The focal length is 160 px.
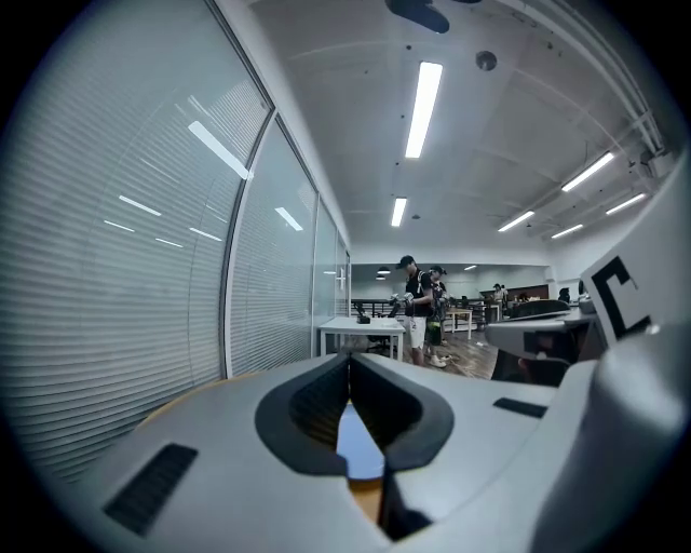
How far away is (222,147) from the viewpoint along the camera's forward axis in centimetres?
54.0

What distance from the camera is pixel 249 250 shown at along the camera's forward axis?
829mm

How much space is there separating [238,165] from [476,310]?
667.2cm

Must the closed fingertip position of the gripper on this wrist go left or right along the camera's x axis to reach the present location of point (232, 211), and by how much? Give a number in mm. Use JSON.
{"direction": "left", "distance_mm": 583}

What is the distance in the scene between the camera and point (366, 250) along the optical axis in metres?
5.162

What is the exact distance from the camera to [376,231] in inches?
198.79

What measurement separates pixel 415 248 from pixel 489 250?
2.744m

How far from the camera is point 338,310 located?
3190 mm

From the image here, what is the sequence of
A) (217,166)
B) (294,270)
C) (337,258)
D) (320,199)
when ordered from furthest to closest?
(337,258), (320,199), (294,270), (217,166)

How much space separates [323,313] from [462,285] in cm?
538.3

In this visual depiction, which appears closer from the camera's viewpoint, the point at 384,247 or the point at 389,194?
the point at 389,194

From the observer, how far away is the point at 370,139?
7.620ft

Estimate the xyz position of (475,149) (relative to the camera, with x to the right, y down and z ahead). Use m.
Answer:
(2.445, -2.424, 2.125)

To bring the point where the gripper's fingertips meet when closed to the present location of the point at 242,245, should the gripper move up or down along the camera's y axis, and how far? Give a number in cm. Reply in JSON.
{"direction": "up", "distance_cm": 21.8}

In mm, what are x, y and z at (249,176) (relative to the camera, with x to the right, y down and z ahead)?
(-541, -558, 743)

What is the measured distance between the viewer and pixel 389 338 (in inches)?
123.22

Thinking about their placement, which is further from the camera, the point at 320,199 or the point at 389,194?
the point at 389,194

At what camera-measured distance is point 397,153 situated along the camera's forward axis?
2.607 metres

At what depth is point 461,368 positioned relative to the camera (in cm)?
204.6

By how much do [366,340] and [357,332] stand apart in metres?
2.458

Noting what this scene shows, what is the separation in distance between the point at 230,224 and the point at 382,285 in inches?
217.19

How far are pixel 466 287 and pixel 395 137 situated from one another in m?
5.342

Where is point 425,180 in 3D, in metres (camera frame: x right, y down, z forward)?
(1.849, -2.250, 3.275)

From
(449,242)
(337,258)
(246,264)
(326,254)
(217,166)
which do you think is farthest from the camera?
(449,242)

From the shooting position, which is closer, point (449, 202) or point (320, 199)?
point (320, 199)

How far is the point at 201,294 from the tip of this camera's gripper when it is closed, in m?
0.743

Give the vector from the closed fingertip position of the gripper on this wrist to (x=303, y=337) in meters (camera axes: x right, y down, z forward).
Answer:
(-0.440, 0.558, 1.432)
